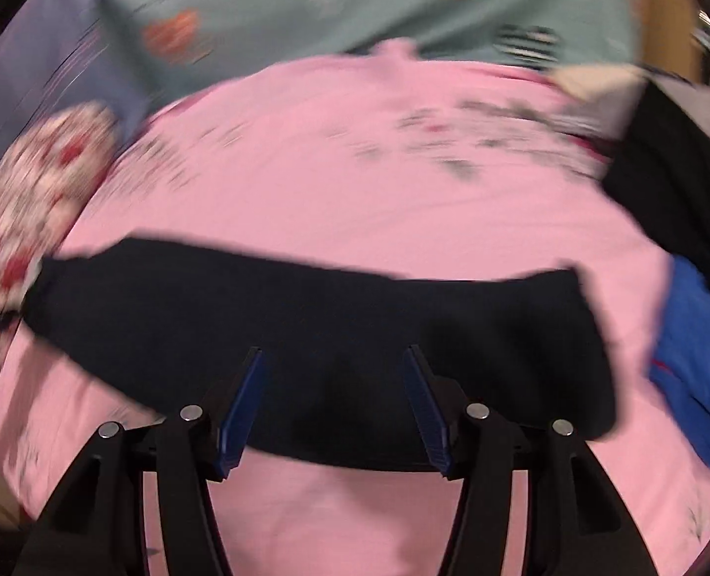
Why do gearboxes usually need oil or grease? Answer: Lubricant reduces friction and wear between the gear teeth and helps carry away heat.
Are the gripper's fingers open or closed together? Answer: Open, with a gap between them.
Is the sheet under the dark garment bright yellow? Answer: No, it's pink.
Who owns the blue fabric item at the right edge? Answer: The photo can't show who owns it.
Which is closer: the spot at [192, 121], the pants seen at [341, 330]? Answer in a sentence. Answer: Depth-wise, of the spot at [192, 121] and the pants seen at [341, 330], the nearer is the pants seen at [341, 330].
